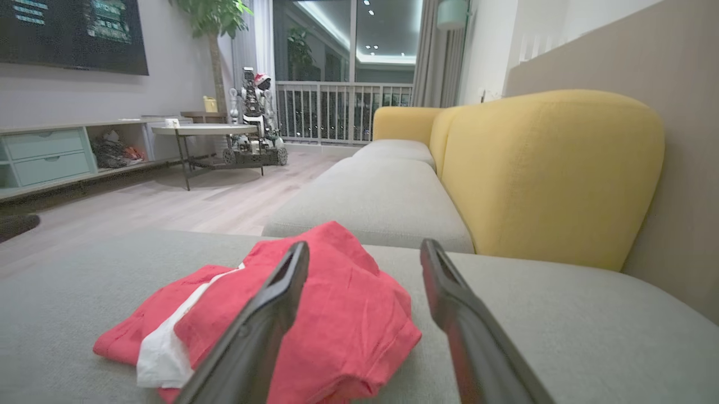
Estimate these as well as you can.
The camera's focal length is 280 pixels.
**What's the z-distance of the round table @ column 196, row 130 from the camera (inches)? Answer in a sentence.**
In this image, the depth of the round table @ column 196, row 130 is roughly 81 inches.

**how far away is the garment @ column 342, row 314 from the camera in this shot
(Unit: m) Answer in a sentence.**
From the viewpoint of this photo, the garment @ column 342, row 314 is 0.21 meters away.

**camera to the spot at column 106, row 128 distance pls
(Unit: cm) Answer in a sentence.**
The distance from the camera to the spot at column 106, row 128 is 221 centimeters.

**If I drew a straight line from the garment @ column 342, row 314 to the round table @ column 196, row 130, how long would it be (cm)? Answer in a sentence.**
Between the garment @ column 342, row 314 and the round table @ column 196, row 130, the distance is 234 centimeters.

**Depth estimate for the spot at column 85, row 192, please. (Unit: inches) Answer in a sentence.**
The spot at column 85, row 192 appears at a camera distance of 80 inches.

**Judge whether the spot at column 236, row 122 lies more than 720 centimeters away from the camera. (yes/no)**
No

